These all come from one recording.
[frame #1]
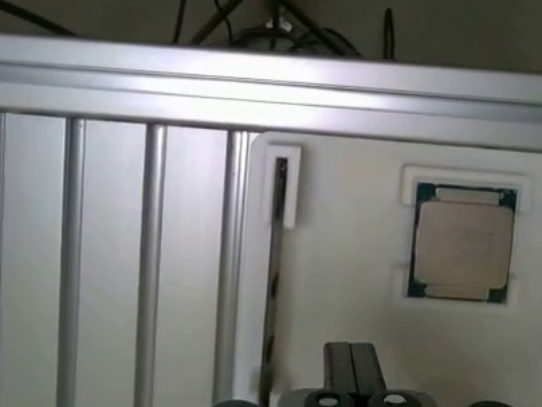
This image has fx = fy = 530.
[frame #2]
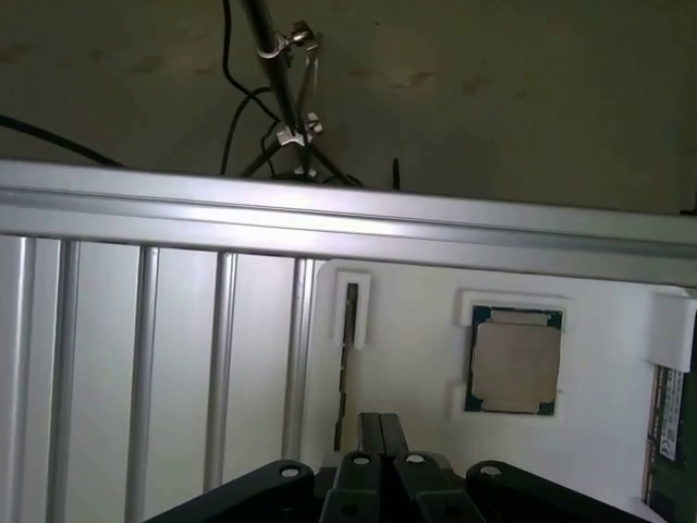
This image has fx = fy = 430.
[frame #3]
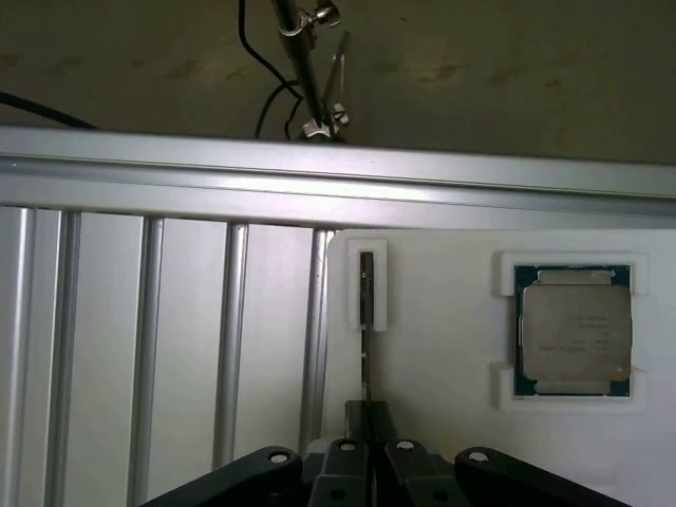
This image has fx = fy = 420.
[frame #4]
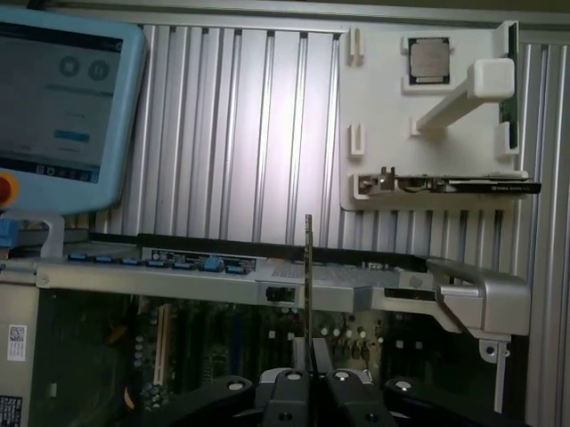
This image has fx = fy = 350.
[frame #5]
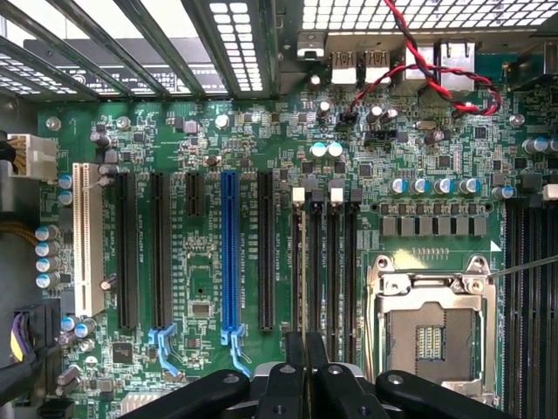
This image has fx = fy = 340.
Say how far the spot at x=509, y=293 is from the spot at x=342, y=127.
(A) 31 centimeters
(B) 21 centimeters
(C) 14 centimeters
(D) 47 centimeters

(C)

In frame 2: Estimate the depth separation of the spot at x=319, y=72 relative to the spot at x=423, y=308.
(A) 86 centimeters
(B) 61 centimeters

(A)

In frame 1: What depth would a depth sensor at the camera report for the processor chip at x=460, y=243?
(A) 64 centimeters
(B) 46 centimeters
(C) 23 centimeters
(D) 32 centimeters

(C)

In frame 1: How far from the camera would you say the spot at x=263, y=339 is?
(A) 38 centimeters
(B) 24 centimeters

(B)

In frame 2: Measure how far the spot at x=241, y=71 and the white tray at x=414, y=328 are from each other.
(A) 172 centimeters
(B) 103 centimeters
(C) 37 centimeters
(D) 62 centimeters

(B)

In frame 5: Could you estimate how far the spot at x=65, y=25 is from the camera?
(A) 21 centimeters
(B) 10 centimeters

(A)

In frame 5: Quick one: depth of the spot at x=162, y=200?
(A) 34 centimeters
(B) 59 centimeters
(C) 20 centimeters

(C)

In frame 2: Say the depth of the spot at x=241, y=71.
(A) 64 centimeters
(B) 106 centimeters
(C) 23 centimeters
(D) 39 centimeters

(B)

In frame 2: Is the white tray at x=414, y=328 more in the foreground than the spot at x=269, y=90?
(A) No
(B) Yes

(B)

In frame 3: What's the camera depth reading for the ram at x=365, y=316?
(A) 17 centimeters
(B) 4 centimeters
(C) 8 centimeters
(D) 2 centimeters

(A)

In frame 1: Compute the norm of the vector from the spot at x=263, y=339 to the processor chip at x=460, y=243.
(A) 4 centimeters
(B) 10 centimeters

(B)

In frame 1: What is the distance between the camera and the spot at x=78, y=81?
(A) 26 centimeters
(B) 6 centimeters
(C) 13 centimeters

(A)

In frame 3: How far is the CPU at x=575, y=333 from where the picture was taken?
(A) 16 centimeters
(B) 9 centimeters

(A)

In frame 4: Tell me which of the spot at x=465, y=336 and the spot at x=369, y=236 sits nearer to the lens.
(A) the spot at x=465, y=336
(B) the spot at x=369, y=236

(A)

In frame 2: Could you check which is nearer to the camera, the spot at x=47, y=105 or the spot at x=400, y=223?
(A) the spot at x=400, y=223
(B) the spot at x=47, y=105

(A)

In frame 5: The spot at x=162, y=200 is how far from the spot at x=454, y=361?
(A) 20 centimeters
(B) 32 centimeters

(A)

